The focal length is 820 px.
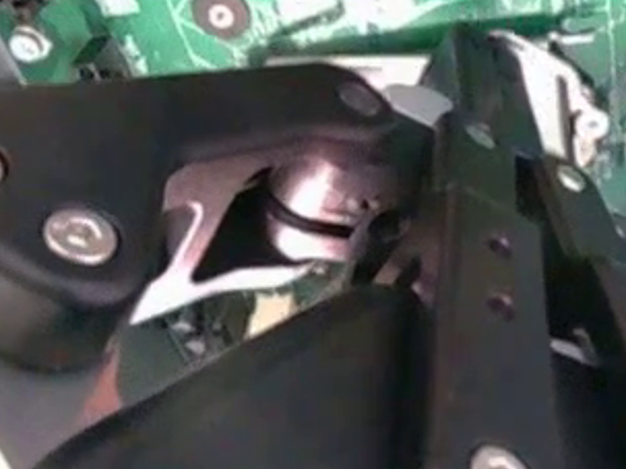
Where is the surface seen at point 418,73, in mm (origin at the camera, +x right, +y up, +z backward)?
(22, 33, -166)

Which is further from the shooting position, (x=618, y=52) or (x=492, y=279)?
(x=618, y=52)

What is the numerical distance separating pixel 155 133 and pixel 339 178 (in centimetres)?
2.9

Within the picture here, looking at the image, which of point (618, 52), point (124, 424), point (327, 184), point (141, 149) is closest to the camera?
point (124, 424)

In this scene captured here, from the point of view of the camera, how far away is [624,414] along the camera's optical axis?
0.267 ft

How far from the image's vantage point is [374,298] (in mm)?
86

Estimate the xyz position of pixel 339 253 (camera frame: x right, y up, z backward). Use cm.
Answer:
(0.4, -0.2, -11.3)

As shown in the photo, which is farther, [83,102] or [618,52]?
[618,52]

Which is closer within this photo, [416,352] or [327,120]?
[416,352]

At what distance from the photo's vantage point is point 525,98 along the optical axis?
138 millimetres

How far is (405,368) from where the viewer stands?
79mm

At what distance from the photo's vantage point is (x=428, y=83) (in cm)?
14.9

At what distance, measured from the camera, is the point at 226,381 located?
2.84 inches

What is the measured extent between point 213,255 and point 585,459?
2.11 inches

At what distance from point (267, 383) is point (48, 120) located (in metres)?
0.036

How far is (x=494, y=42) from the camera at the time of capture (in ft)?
0.493

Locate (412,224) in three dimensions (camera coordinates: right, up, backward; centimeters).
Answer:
(1.3, 0.1, -10.5)

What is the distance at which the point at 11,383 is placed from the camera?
3.01 inches

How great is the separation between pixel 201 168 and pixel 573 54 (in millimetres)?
101

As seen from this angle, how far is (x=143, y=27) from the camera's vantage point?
0.577ft

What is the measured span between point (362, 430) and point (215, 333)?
162 mm

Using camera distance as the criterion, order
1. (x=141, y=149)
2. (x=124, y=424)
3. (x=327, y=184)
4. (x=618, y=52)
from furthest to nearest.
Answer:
(x=618, y=52) → (x=327, y=184) → (x=141, y=149) → (x=124, y=424)
